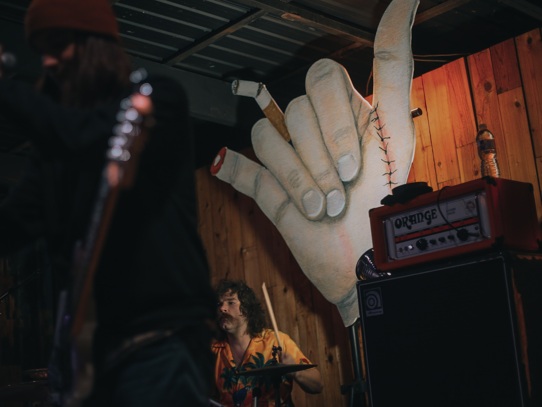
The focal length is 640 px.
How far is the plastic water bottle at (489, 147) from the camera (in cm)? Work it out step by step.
Edges: (483, 123), (491, 176)
Physical span ≈ 25.4 cm
Span in the image = √((491 − 483)² + (176 − 123)²) = 54 px
Distance from the camera = focal length × physical span ÷ span in the image = 640 × 25.4 ÷ 54 = 301.0 cm
